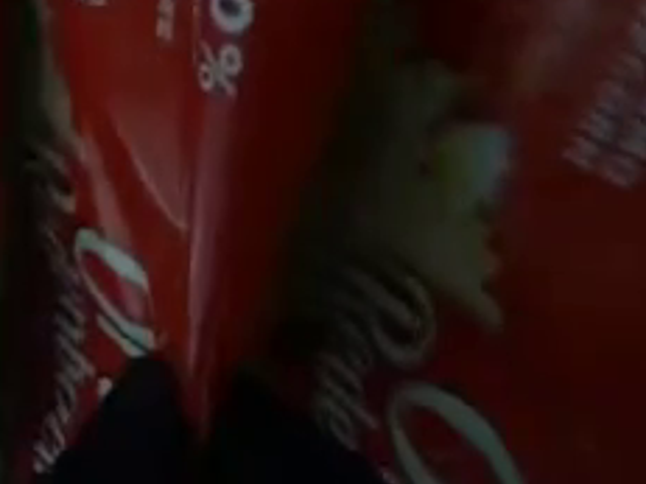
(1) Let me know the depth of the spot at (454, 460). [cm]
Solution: 9.8
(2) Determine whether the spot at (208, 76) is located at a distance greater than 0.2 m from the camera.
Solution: No.
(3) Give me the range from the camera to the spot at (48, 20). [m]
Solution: 0.099
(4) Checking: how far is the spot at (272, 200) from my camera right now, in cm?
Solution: 8.6
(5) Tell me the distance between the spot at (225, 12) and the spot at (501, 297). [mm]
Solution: 37
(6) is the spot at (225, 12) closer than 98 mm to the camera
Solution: Yes.
